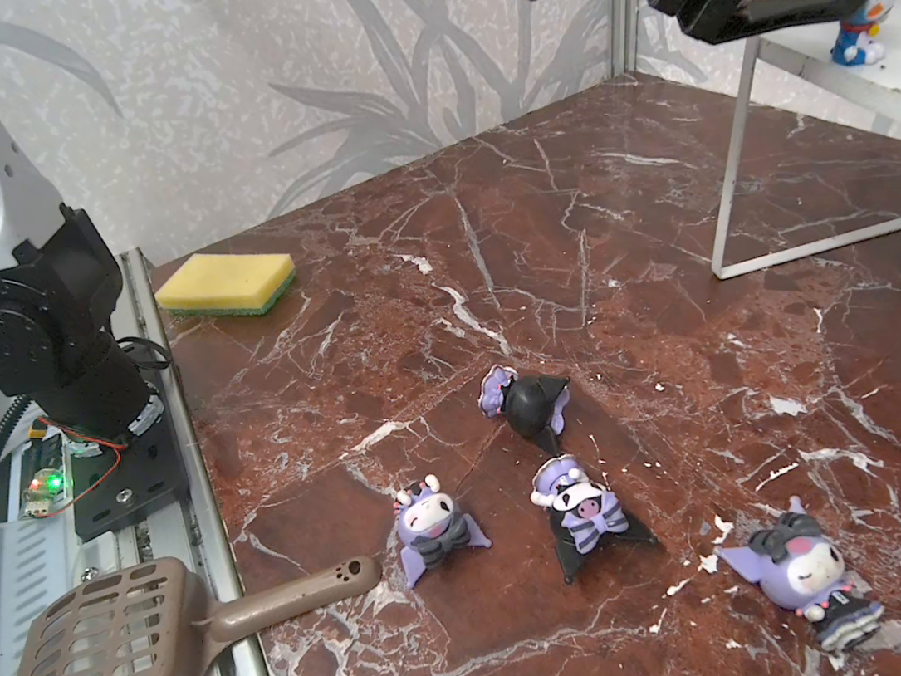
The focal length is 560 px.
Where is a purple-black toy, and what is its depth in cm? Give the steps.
Position in the image: (788, 557)
Edges: (779, 605), (841, 556)
Size in the image = sqrt((841 - 779)**2 + (605 - 556)**2) = 79 px
Physical size ~ 3.5 cm
Distance = focal length * physical size / size in the image = 560 * 3.5 / 79 = 24.8 cm
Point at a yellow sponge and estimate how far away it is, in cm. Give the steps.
Position in the image: (217, 284)
Edges: (162, 285), (290, 283)
Size in the image = sqrt((290 - 162)**2 + (285 - 283)**2) = 128 px
Physical size ~ 12.9 cm
Distance = focal length * physical size / size in the image = 560 * 12.9 / 128 = 56.4 cm
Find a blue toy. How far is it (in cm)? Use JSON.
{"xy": [854, 48], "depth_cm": 28.9}
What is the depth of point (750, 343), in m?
0.403
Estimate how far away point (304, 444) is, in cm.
40.3
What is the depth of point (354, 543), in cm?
33.9
